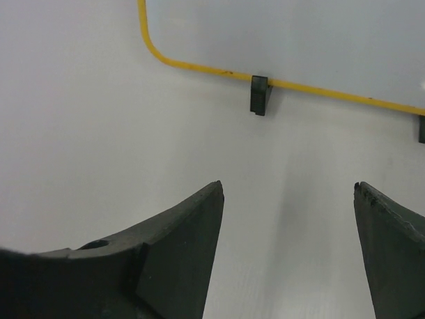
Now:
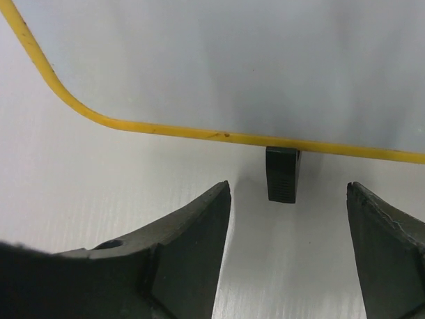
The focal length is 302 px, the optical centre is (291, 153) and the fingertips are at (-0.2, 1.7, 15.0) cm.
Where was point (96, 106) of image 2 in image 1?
[161, 50]
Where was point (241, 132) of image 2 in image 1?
[239, 72]
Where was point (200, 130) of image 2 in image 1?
[216, 69]
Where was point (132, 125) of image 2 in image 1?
[178, 63]
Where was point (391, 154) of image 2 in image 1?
[317, 90]
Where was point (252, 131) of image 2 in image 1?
[245, 67]
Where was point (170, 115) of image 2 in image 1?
[202, 58]
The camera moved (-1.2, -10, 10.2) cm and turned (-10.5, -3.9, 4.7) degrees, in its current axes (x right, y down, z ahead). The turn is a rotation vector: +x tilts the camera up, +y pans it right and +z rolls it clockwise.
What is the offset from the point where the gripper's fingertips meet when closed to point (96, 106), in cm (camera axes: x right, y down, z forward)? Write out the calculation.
In image 1: (161, 50)
Lens distortion: small
Without the rotation = (161, 50) rotated by (10.5, 3.9, -4.7) degrees = (165, -1)
Shift in y = -1 - 106 = -107 px
Pixels from centre = -1 - 153 = -154 px
Depth = (focal length * move down - pixels from centre * move ahead) / shift = (302 * (-10) - (-154) * 10.2) / (-107) = (-3020 - (-1570.8)) / (-107) = -1449.2 / (-107) = 13.5 cm
Right of the camera = (x - centre x) * depth / focal length = (96 - 291) * 13.5 / 302 = -8.7 cm
Down from the camera = (y - centre y) * depth / focal length = (106 - 153) * 13.5 / 302 = -2.1 cm
From the fingertips = (right, down, depth) - fingertips = (-8.7, -2.1, 13.5) - (-0.2, 1.7, 15.0) = (-8.5, -3.8, -1.5) cm
Between the fingers? no
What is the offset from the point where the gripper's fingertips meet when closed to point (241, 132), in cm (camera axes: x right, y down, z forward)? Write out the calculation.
In image 1: (239, 72)
Lens distortion: small
Without the rotation = (239, 72) rotated by (10.5, 3.9, -4.7) degrees = (248, 14)
Shift in y = 14 - 132 = -118 px
Pixels from centre = 14 - 153 = -139 px
Depth = (focal length * move down - pixels from centre * move ahead) / shift = (302 * (-10) - (-139) * 10.2) / (-118) = (-3020 - (-1417.8)) / (-118) = -1602.2 / (-118) = 13.6 cm
Right of the camera = (x - centre x) * depth / focal length = (241 - 291) * 13.6 / 302 = -2.3 cm
Down from the camera = (y - centre y) * depth / focal length = (132 - 153) * 13.6 / 302 = -0.9 cm
From the fingertips = (right, down, depth) - fingertips = (-2.3, -0.9, 13.6) - (-0.2, 1.7, 15.0) = (-2.1, -2.6, -1.4) cm
Between the fingers? no
